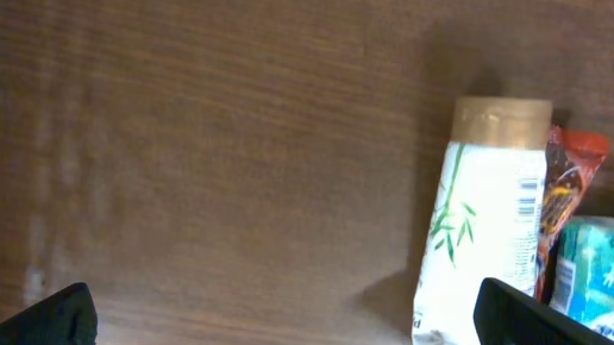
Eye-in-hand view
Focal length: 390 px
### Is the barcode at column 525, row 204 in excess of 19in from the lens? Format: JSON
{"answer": false}

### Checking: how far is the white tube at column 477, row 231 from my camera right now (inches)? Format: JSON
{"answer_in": 8.3}

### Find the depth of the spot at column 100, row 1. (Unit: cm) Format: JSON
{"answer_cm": 23.4}

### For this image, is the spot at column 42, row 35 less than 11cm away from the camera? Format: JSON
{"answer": false}

